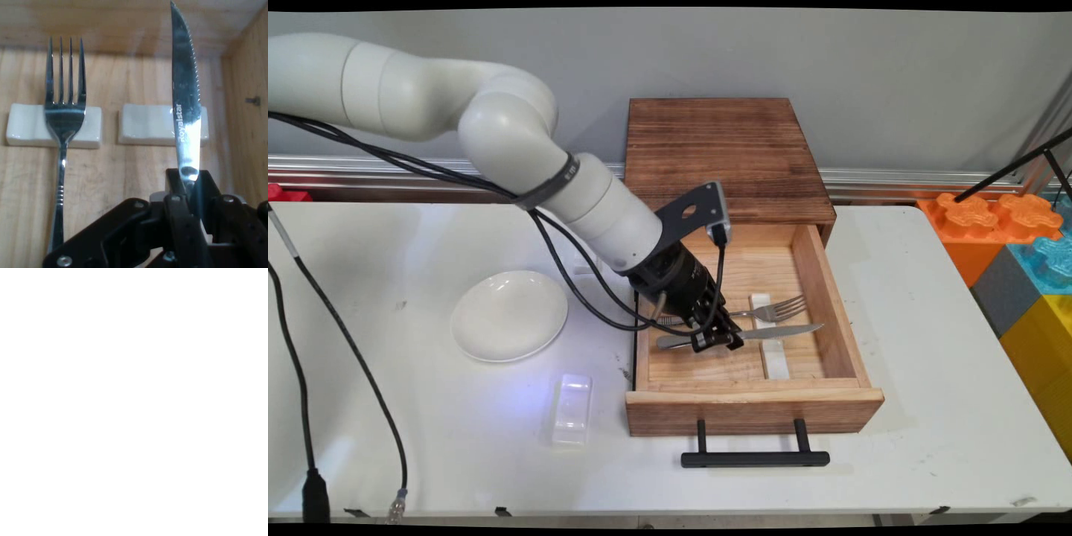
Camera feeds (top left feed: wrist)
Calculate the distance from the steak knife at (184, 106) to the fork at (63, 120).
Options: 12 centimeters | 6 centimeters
12 centimeters
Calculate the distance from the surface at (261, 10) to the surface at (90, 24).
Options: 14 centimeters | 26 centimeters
14 centimeters
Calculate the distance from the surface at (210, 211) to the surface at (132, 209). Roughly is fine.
4 centimeters.
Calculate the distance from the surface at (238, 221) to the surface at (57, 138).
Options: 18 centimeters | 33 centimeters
18 centimeters
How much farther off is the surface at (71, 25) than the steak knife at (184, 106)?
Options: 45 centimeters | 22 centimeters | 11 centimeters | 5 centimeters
11 centimeters
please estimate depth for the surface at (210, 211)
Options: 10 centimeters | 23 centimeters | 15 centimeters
15 centimeters
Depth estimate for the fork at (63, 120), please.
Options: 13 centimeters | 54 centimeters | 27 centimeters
27 centimeters
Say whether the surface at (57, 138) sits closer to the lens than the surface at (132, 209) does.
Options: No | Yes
No
